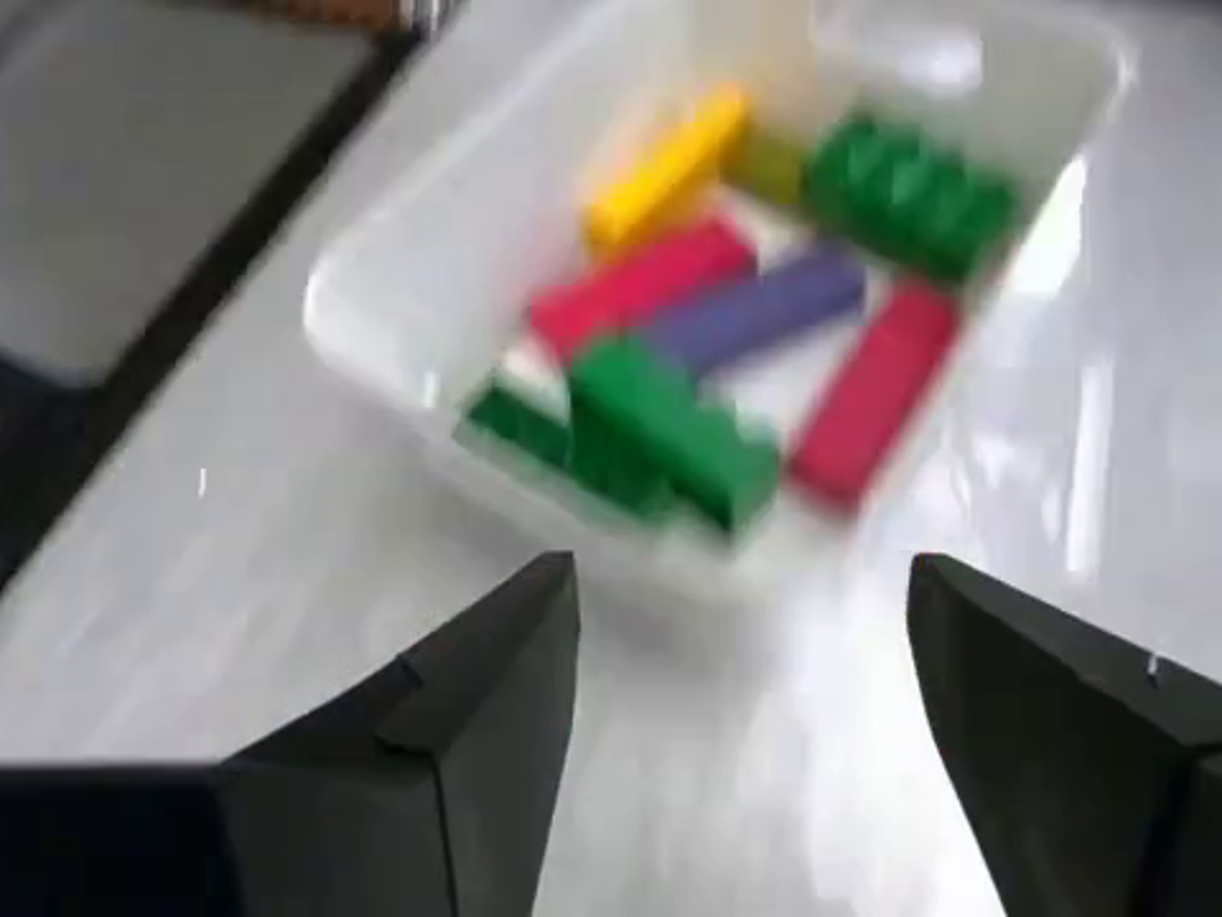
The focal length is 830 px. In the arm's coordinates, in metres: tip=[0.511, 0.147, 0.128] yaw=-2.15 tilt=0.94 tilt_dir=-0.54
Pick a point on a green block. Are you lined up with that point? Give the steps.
Green block: at (635, 396)
Spot straight below the gripper: (719, 792)
Gap right in the picture: about -0.020 m
Gap up in the picture: about 0.097 m
Picture right, in the arm's axes = (cos(yaw), sin(yaw)) = (cos(-2.15), sin(-2.15)) = (-0.547, -0.837)
Picture up, in the arm's axes = (-sin(yaw), cos(yaw)) = (0.837, -0.547)
Move = gap right * picture right + gap up * picture up = -0.020 * (-0.547, -0.837) + 0.097 * (0.837, -0.547) = (0.092, -0.036) m
Goal = tip + move = (0.511, 0.147) + (0.092, -0.036) = (0.603, 0.111) m
Length of the move = sqrt(0.092^2 + (-0.036)^2) = 0.099 m
Lined up (within 0.02 m)? 0.099 >= 0.02, so no
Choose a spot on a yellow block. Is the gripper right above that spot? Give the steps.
Yellow block: at (635, 207)
Spot straight below the gripper: (719, 792)
Gap right in the picture: about -0.022 m
Gap up in the picture: about 0.183 m
Picture right, in the arm's axes = (cos(yaw), sin(yaw)) = (cos(-2.15), sin(-2.15)) = (-0.547, -0.837)
Picture up, in the arm's axes = (-sin(yaw), cos(yaw)) = (0.837, -0.547)
Move = gap right * picture right + gap up * picture up = -0.022 * (-0.547, -0.837) + 0.183 * (0.837, -0.547) = (0.165, -0.082) m
Goal = tip + move = (0.511, 0.147) + (0.165, -0.082) = (0.676, 0.065) m
Length of the move = sqrt(0.165^2 + (-0.082)^2) = 0.184 m
Lined up (within 0.02 m)? 0.184 >= 0.02, so no
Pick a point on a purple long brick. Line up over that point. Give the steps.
Purple long brick: at (752, 314)
Spot straight below the gripper: (719, 792)
Gap right in the picture: about 0.016 m
Gap up in the picture: about 0.140 m
Picture right, in the arm's axes = (cos(yaw), sin(yaw)) = (cos(-2.15), sin(-2.15)) = (-0.547, -0.837)
Picture up, in the arm's axes = (-sin(yaw), cos(yaw)) = (0.837, -0.547)
Move = gap right * picture right + gap up * picture up = 0.016 * (-0.547, -0.837) + 0.140 * (0.837, -0.547) = (0.108, -0.090) m
Goal = tip + move = (0.511, 0.147) + (0.108, -0.090) = (0.619, 0.057) m
Length of the move = sqrt(0.108^2 + (-0.090)^2) = 0.141 m
Already lined up (within 0.02 m)? 0.141 >= 0.02, so no
